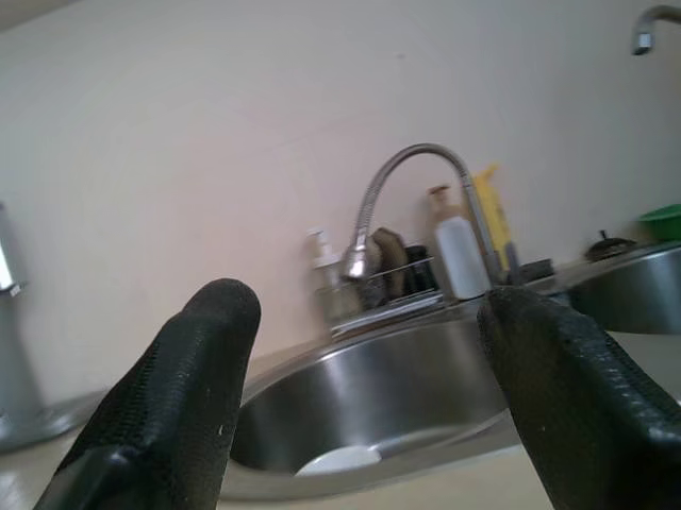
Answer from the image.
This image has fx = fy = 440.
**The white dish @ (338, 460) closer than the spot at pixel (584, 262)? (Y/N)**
Y.

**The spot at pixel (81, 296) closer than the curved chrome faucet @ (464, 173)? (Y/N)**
N.

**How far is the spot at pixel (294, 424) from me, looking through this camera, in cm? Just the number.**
58.1

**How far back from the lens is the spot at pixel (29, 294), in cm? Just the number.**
83.2

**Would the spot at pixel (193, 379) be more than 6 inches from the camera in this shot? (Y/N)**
N.

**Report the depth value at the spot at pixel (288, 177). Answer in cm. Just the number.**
79.6

